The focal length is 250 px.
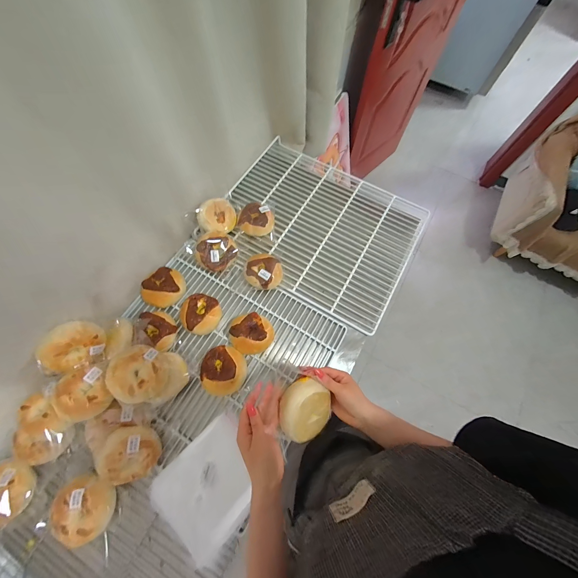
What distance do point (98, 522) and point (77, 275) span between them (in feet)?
1.535

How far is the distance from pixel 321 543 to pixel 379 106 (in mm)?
1584

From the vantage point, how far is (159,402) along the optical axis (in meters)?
0.516

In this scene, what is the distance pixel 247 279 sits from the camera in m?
0.679

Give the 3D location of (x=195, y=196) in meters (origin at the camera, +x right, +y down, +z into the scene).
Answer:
(-0.253, -0.250, 0.676)

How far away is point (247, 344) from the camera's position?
0.587m

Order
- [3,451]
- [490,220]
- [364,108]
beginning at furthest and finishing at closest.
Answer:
[490,220]
[364,108]
[3,451]

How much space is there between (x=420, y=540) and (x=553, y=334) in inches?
68.27

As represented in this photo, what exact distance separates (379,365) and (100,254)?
126.4 centimetres

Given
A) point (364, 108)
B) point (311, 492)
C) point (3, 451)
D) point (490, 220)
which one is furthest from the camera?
point (490, 220)

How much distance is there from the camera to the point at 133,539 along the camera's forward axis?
48.5 cm

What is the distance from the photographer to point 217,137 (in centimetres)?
62.3

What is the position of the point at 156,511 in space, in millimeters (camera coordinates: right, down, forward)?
(-265, 444, 498)

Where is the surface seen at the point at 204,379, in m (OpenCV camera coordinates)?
(-0.189, 0.203, 0.560)

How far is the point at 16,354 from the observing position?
44.1 cm

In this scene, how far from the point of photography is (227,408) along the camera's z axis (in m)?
0.589

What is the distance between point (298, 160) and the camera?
2.795 ft

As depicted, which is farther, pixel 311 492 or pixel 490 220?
pixel 490 220

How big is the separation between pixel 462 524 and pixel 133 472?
0.544m

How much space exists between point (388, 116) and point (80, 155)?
151.5cm

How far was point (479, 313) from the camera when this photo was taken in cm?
147.8

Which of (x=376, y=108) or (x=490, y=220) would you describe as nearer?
(x=376, y=108)

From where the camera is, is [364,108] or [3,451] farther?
[364,108]
